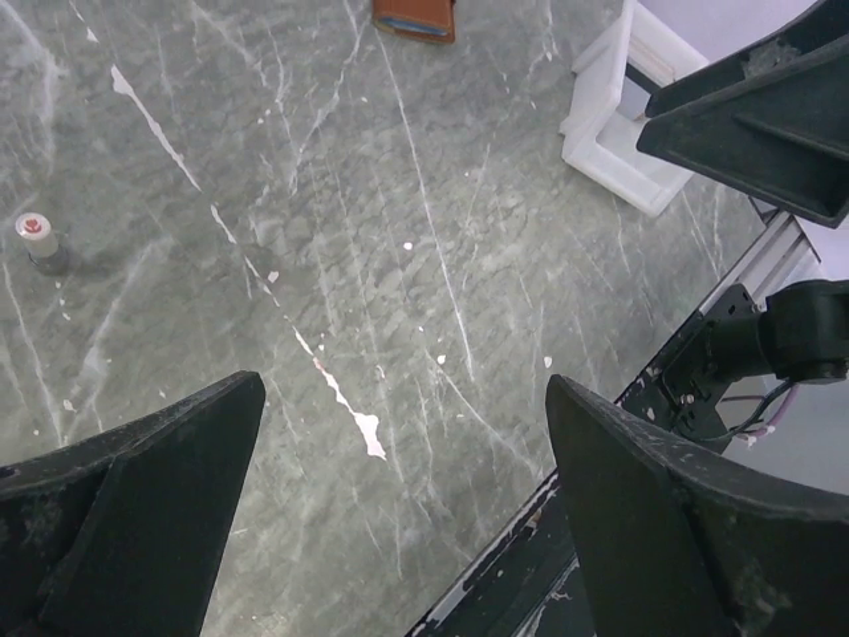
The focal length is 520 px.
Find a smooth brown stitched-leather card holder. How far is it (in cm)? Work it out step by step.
Position in the image: (426, 20)
Opposite edges: (374, 21), (453, 21)
Span in the image = 453 − 374 = 79 px
Actual span ≈ 7.1 cm
Depth = focal length × actual span ÷ span in the image = 520 × 7.1 ÷ 79 = 46.7 cm
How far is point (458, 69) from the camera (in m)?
0.490
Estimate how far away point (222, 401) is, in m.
0.121
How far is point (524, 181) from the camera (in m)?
0.495
